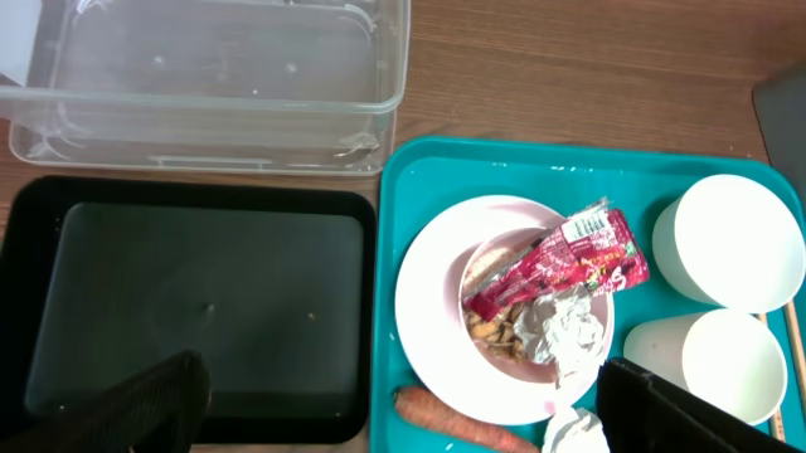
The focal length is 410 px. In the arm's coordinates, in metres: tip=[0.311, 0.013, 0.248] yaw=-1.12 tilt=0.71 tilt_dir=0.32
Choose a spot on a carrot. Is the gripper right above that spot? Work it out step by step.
Carrot: at (423, 410)
Spot straight below the gripper: (367, 341)
Error right in the image ≈ 0.044 m
Error up in the image ≈ -0.050 m
Image right, in the arm's axes = (cos(yaw), sin(yaw)) = (cos(-1.12), sin(-1.12)) = (0.436, -0.900)
Image up, in the arm's axes = (-sin(yaw), cos(yaw)) = (0.900, 0.436)
Move = error right * image right + error up * image up = 0.044 * (0.436, -0.900) + (-0.050) * (0.900, 0.436) = (-0.026, -0.061) m
Goal = tip + move = (0.311, 0.013) + (-0.026, -0.061) = (0.285, -0.048) m
Length of the move = sqrt((-0.026)^2 + (-0.061)^2) = 0.066 m
Lined up (within 0.02 m)? 0.066 >= 0.02, so no
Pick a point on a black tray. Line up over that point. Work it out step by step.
Black tray: at (217, 269)
Spot straight below the gripper: (367, 341)
Error right in the image ≈ -0.127 m
Error up in the image ≈ 0.057 m
Image right, in the arm's axes = (cos(yaw), sin(yaw)) = (cos(-1.12), sin(-1.12)) = (0.436, -0.900)
Image up, in the arm's axes = (-sin(yaw), cos(yaw)) = (0.900, 0.436)
Move = error right * image right + error up * image up = -0.127 * (0.436, -0.900) + 0.057 * (0.900, 0.436) = (-0.004, 0.139) m
Goal = tip + move = (0.311, 0.013) + (-0.004, 0.139) = (0.307, 0.152) m
Length of the move = sqrt((-0.004)^2 + 0.139^2) = 0.139 m
Lined up before the move (within 0.02 m)? 0.139 >= 0.02, so no
